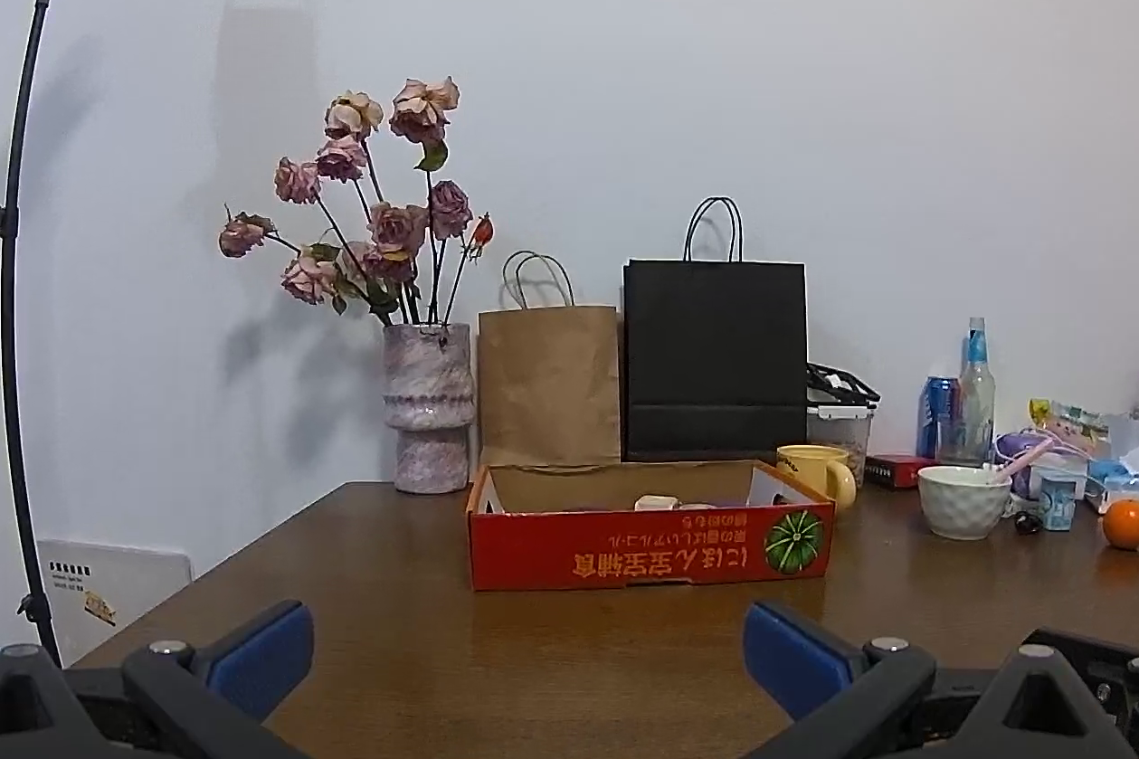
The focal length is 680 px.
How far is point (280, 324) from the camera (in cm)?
105.5
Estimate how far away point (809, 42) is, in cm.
91.4
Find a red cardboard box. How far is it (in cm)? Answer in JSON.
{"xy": [541, 527], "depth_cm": 56.0}
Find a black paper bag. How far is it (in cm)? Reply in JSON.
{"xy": [712, 384], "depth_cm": 89.9}
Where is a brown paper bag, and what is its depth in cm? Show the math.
Position in the image: (545, 364)
Edge pixels: (479, 360), (618, 357)
Size in the image = sqrt((618 - 479)**2 + (360 - 357)**2) = 139 px
True size ~ 20.6 cm
Depth = focal length * true size / size in the image = 680 * 20.6 / 139 = 100.8 cm
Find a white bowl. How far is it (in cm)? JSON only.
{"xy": [963, 503], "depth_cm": 62.8}
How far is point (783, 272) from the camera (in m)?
0.870
